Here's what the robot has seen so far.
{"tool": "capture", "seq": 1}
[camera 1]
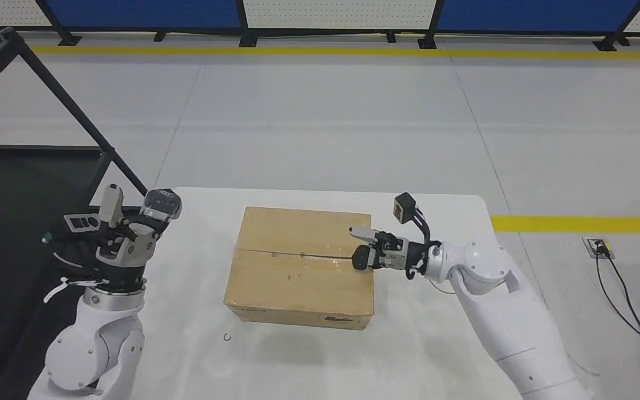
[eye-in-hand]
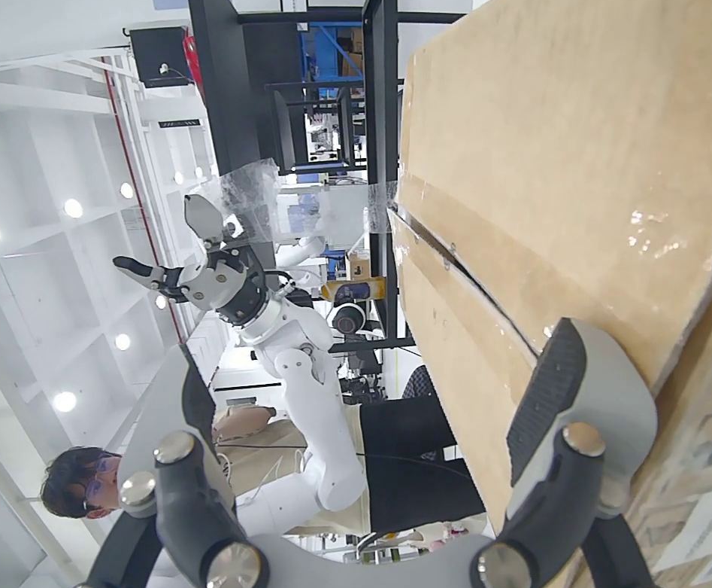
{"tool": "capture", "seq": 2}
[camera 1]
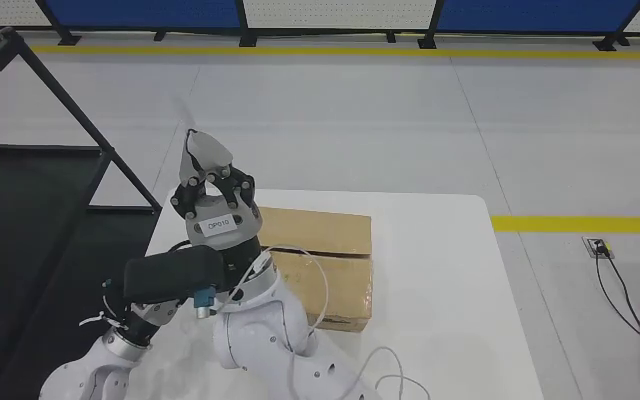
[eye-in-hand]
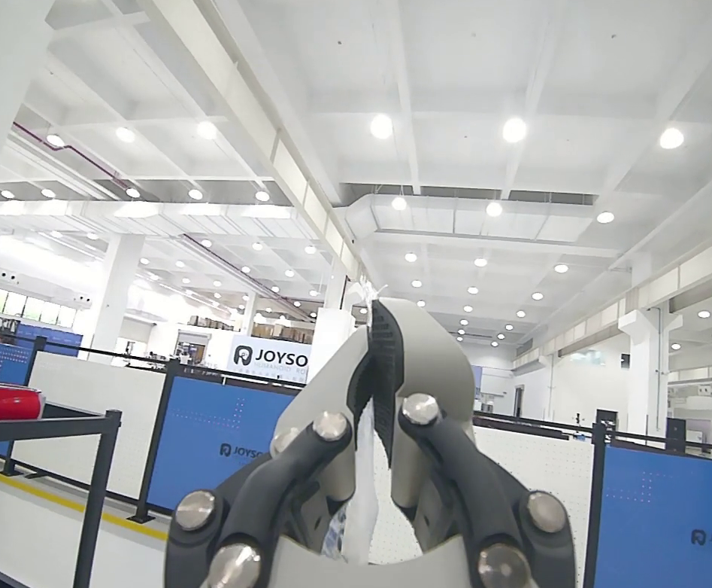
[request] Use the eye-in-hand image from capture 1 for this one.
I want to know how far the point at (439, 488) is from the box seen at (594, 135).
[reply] around 0.853 m
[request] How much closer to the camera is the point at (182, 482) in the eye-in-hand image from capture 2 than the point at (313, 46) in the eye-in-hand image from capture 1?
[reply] 1.283 m
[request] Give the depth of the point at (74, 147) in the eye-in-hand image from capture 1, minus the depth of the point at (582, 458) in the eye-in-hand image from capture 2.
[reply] 2.388 m
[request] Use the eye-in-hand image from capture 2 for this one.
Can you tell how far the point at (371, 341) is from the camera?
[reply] around 0.112 m
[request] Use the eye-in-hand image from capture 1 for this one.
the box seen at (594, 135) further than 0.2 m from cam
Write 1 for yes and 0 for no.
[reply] 0
